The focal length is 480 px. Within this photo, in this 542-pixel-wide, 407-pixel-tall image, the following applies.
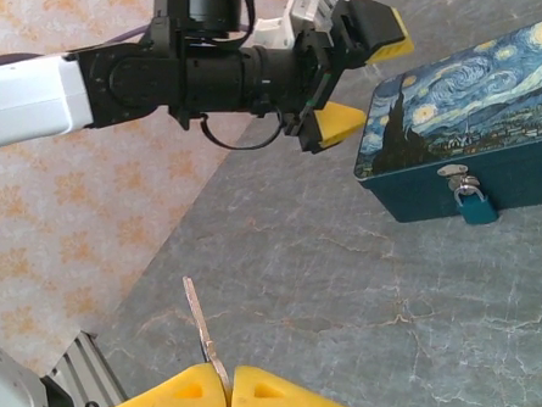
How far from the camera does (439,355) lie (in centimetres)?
37.0

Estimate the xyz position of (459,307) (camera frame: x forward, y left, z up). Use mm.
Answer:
(382, -147, -82)

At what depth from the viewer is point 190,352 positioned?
553 mm

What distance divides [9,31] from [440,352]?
658mm

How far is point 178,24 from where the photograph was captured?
0.367 metres

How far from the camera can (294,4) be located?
465 mm

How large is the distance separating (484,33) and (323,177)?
240 millimetres

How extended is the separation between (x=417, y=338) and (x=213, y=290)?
11.08 inches

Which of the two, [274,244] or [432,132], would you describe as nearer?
[432,132]

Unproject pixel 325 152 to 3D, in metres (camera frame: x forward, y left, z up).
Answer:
(0.617, -0.069, 0.064)

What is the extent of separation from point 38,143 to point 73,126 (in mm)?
387

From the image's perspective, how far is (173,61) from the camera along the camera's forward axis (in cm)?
35.8

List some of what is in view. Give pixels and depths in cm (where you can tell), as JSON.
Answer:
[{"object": "padlock", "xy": [471, 205], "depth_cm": 40.1}, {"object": "key", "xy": [202, 332]}]

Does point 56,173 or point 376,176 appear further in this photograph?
point 56,173

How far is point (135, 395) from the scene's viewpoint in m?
0.572

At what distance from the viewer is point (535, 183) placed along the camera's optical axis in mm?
372

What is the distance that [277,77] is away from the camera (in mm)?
409

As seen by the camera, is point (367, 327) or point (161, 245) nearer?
point (367, 327)
